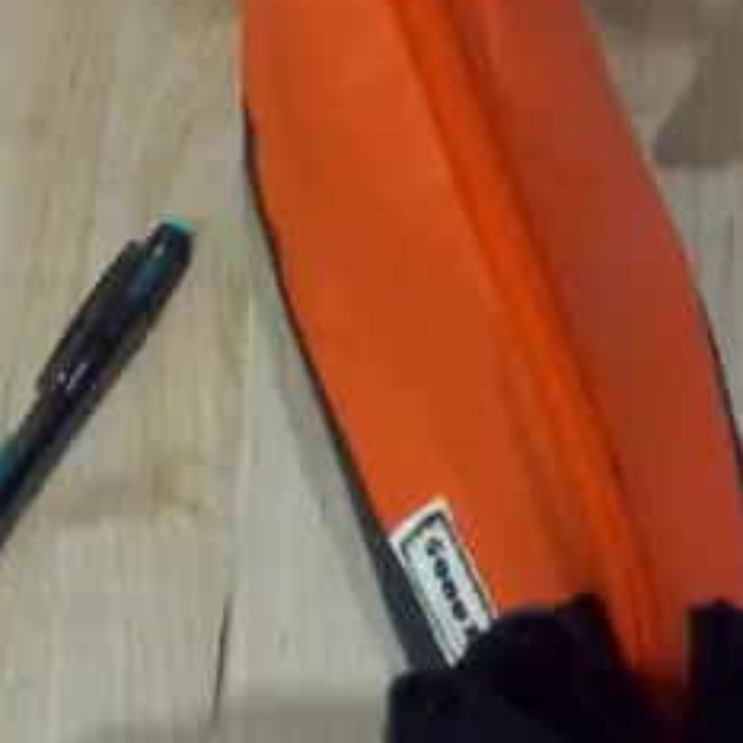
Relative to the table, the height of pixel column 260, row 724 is 0 mm.
